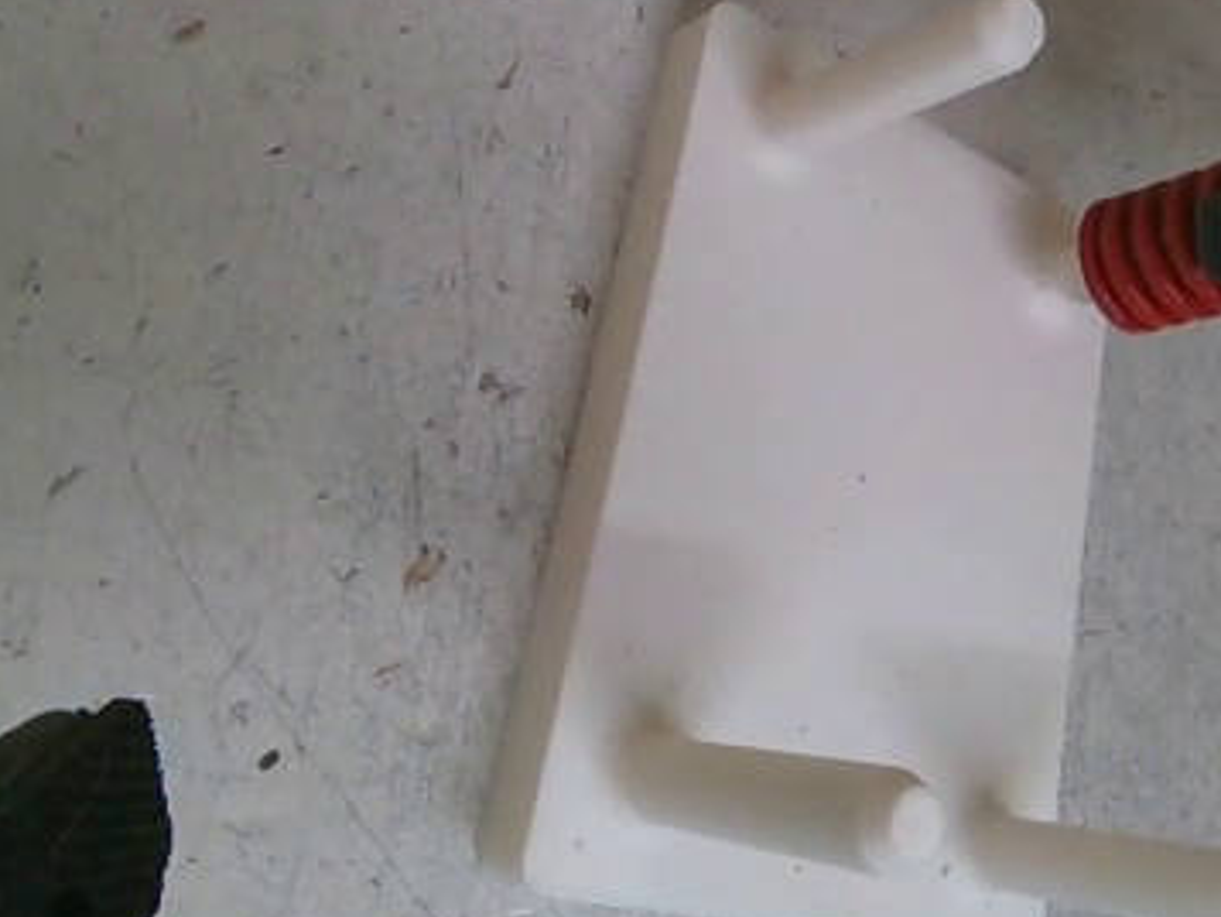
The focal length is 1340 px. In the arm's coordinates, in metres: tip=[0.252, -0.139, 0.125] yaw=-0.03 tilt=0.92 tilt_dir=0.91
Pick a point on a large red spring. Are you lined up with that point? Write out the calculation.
Large red spring: at (1147, 272)
Going straight down, the gripper lands at: (217, 730)
Gap right in the image: about 0.148 m
Gap up in the image: about 0.081 m
Image right, in the arm's axes = (cos(yaw), sin(yaw)) = (cos(-0.03), sin(-0.03)) = (1.000, -0.030)
Image up, in the arm's axes = (-sin(yaw), cos(yaw)) = (0.030, 1.000)
Move = gap right * image right + gap up * image up = 0.148 * (1.000, -0.030) + 0.081 * (0.030, 1.000) = (0.150, 0.077) m
Target = tip + move = (0.252, -0.139) + (0.150, 0.077) = (0.402, -0.062) m
Distance to move = sqrt(0.150^2 + 0.077^2) = 0.169 m
Lined up (within 0.02 m)? 0.169 >= 0.02, so no
